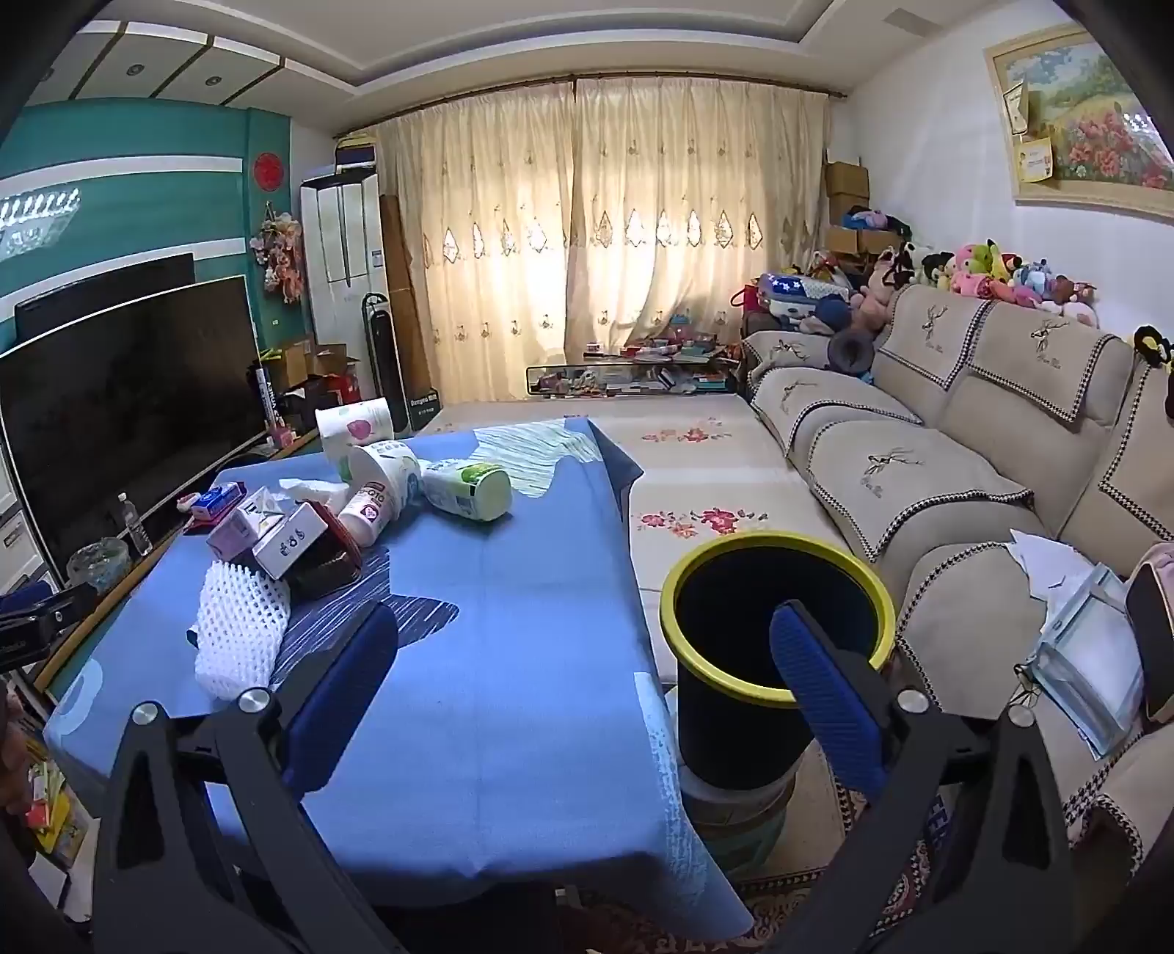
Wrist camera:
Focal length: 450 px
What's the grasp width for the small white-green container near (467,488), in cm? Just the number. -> 5.8
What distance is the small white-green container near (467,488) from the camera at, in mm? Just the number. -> 434
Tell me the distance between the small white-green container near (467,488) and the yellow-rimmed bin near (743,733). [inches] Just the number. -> 14.1
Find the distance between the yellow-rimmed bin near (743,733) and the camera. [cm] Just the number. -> 35.5
